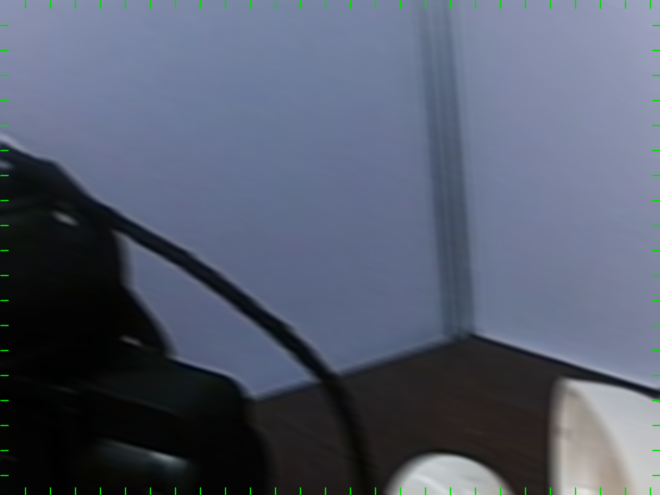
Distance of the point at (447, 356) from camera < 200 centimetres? Yes.
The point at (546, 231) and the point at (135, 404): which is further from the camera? The point at (546, 231).
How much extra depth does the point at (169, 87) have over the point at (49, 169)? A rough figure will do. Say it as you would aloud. Fifty-one centimetres.
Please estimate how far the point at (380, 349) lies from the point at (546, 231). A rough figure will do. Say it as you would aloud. Twenty-six centimetres.
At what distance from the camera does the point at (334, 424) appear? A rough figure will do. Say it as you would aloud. Seventy-eight centimetres.
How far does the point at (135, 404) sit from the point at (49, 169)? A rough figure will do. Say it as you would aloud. Twelve centimetres.
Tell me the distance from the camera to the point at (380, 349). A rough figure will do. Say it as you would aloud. One hundred two centimetres.
